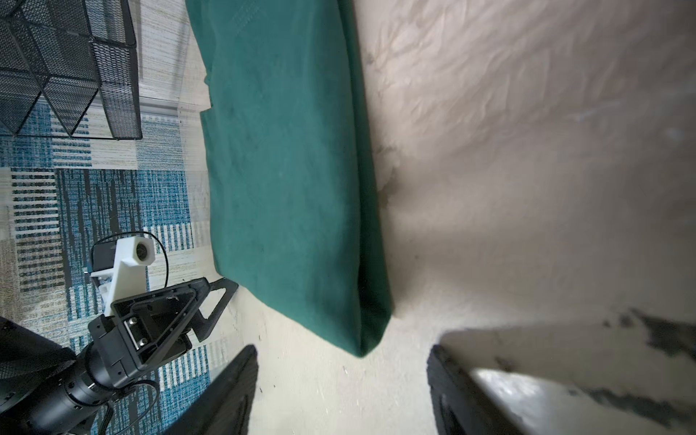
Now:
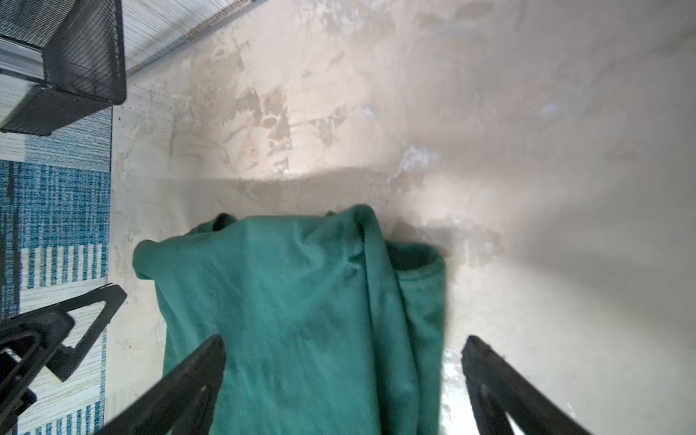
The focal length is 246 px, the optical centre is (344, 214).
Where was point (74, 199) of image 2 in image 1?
[168, 191]
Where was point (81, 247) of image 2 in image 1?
[177, 225]
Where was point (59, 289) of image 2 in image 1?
[169, 255]
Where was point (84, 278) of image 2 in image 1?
[182, 248]
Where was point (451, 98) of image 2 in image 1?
out of view
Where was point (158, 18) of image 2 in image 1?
[171, 19]
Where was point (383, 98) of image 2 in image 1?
out of view
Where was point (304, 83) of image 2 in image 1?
out of view
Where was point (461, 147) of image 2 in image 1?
out of view
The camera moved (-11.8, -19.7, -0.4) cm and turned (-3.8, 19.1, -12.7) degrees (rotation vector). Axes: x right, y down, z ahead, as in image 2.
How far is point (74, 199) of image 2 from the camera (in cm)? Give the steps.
In image 1: (168, 191)
Lens distortion: small
Without the rotation = (168, 191) rotated by (3.8, -19.1, 12.7) degrees = (10, 96)
Parallax in y = 96 - 199 = -103 px
Pixels from centre = 96 - 214 = -118 px
Depth = (focal length × move down - pixels from centre × move ahead) / parallax = (246 × (-19.7) - (-118) × (-0.4)) / (-103) = (-4846.2 - 47.2) / (-103) = -4893.4 / (-103) = 47.5 cm
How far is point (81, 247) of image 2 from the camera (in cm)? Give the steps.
In image 1: (177, 225)
Lens distortion: small
Without the rotation = (177, 225) rotated by (3.8, -19.1, 12.7) degrees = (18, 147)
Parallax in y = 147 - 247 = -100 px
Pixels from centre = 147 - 214 = -67 px
Depth = (focal length × move down - pixels from centre × move ahead) / parallax = (246 × (-19.7) - (-67) × (-0.4)) / (-100) = (-4846.2 - 26.8) / (-100) = -4873 / (-100) = 48.7 cm
